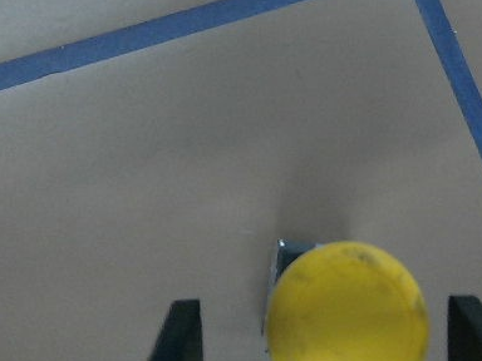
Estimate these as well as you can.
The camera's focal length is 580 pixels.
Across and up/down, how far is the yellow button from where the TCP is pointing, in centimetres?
Right: 0.3 centimeters, then up: 1.6 centimeters.
